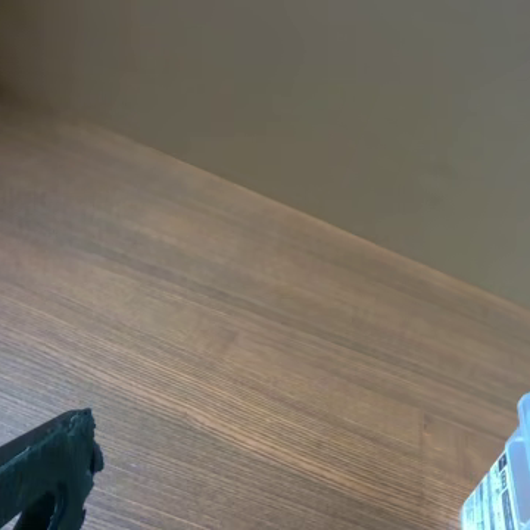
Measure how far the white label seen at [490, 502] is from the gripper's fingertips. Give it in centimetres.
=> ~23.3 centimeters
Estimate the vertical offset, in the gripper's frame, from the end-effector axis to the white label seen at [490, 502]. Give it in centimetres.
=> down: 17.5 centimeters
